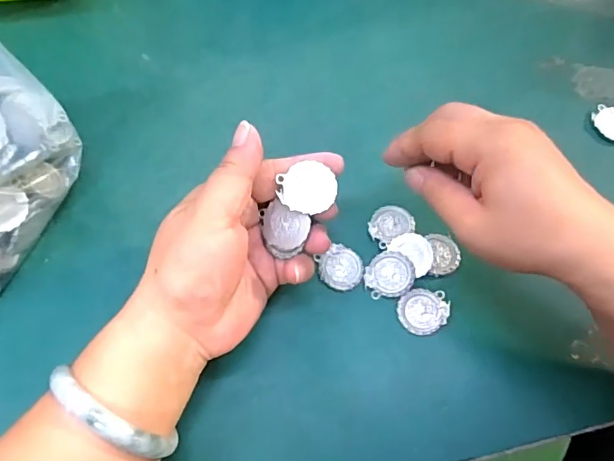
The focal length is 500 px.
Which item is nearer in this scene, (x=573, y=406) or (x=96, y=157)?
(x=573, y=406)

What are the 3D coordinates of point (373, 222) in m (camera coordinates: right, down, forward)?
(0.044, -0.005, 0.327)

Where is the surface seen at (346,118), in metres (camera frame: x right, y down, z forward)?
(0.028, -0.081, 0.361)

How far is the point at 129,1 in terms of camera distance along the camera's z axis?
1.316ft

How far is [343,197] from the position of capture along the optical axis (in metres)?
0.33

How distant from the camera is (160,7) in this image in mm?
401

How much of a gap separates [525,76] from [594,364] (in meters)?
0.21

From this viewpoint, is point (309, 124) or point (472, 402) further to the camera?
point (309, 124)

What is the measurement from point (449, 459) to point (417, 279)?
0.10 meters

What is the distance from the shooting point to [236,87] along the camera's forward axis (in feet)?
1.22

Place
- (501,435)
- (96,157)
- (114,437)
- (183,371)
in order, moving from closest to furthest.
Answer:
(114,437) < (183,371) < (501,435) < (96,157)

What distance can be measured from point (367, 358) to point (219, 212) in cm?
13.0

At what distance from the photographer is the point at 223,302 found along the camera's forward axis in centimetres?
23.7

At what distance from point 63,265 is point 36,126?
0.09 meters

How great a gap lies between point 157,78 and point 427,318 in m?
0.26

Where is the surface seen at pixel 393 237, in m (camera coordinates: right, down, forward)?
(0.055, 0.004, 0.319)

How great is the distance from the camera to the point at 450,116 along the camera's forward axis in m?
0.27

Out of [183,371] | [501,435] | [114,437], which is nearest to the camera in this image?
[114,437]

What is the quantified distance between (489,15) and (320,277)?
263mm

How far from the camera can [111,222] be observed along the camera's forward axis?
325 millimetres

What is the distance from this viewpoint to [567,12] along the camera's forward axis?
0.41m

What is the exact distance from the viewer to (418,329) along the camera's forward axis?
0.983ft

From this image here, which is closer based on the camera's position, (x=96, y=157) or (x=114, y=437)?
(x=114, y=437)
